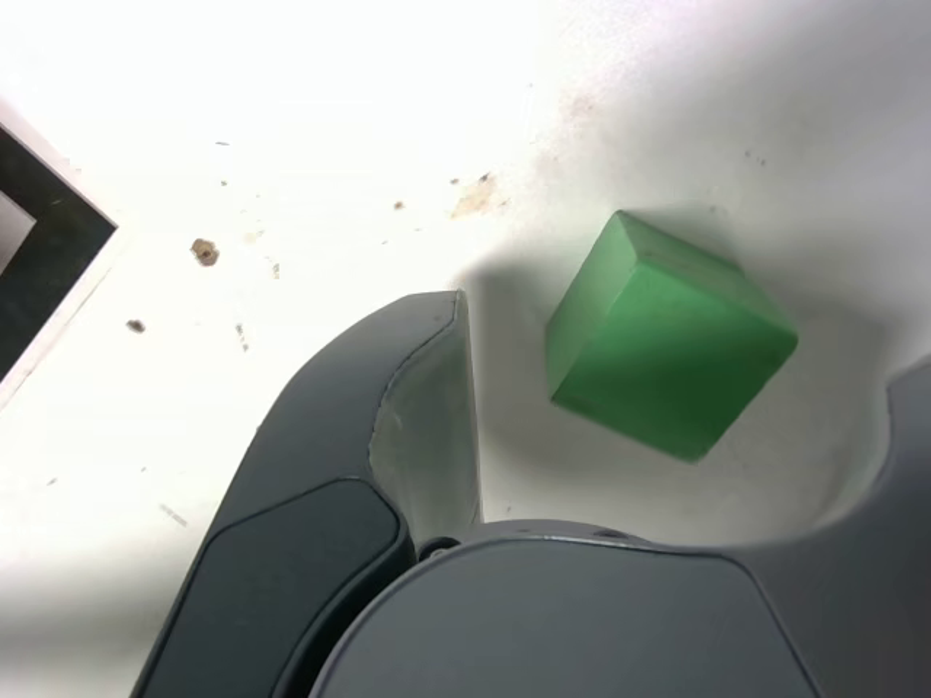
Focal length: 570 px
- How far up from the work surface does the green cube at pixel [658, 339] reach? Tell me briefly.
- The green cube at pixel [658, 339] stands 41 mm high.
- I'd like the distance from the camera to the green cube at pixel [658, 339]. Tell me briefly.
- The range from the camera to the green cube at pixel [658, 339] is 121 mm.
